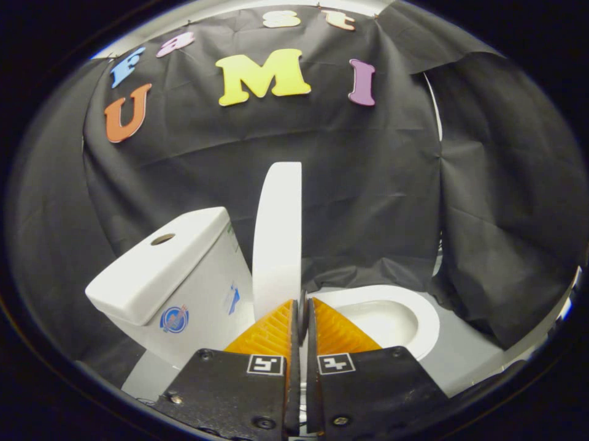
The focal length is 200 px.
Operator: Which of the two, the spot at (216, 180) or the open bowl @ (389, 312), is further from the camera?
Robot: The spot at (216, 180).
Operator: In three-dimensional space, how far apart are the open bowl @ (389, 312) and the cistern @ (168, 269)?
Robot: 58.6 cm.
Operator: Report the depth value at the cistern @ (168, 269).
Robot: 20.8 cm.
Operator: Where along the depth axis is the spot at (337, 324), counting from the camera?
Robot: 10.2 cm.
